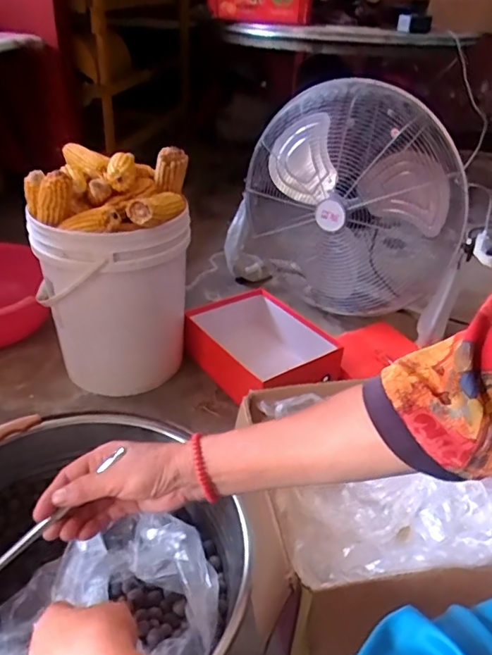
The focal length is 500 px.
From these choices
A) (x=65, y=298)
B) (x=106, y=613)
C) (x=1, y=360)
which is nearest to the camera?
(x=106, y=613)

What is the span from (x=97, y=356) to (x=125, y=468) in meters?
0.586

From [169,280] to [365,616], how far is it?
63.7 cm

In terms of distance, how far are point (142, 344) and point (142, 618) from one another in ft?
2.032

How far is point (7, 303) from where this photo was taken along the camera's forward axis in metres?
1.282

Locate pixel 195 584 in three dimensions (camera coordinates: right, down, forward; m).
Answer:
(-0.043, 0.219, 0.430)

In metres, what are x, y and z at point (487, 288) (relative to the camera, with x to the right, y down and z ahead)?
(0.790, -0.128, 1.649)

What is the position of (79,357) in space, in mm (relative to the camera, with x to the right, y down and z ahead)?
(-320, 58, 968)

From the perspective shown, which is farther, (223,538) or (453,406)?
(223,538)

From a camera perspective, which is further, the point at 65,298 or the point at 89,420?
the point at 65,298

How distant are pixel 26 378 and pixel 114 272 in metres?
0.389

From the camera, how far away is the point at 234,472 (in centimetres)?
41.0

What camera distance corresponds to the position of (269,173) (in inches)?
49.63

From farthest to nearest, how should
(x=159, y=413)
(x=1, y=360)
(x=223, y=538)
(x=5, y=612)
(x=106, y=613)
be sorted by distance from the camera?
1. (x=1, y=360)
2. (x=159, y=413)
3. (x=223, y=538)
4. (x=5, y=612)
5. (x=106, y=613)

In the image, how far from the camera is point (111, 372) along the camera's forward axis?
1014 millimetres

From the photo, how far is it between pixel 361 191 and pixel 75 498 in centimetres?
90.8

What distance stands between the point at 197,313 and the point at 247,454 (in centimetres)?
74.8

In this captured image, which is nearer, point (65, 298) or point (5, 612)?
point (5, 612)

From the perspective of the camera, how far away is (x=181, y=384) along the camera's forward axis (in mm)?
1082

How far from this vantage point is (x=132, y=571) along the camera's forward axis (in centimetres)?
49.8

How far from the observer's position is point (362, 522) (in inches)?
26.61

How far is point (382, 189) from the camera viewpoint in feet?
3.658

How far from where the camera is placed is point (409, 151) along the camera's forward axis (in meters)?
1.076
